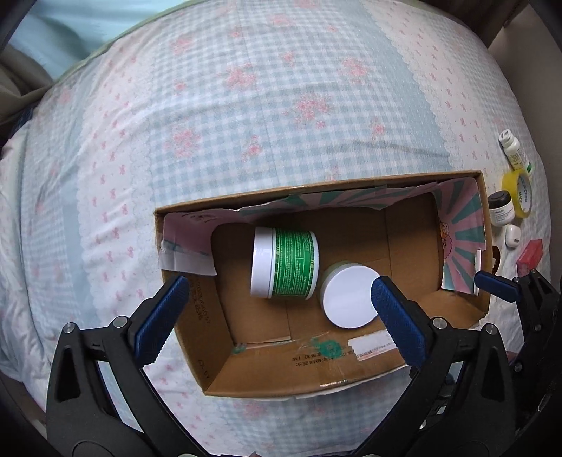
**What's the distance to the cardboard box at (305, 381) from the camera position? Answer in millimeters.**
150 mm

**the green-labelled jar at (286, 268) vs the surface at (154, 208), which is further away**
The surface at (154, 208)

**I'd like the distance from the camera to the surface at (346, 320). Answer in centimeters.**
19.8 cm

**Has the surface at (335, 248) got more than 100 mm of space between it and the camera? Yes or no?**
Yes

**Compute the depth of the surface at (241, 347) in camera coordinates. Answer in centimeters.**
22.1 cm

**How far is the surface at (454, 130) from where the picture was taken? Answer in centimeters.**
25.0 cm

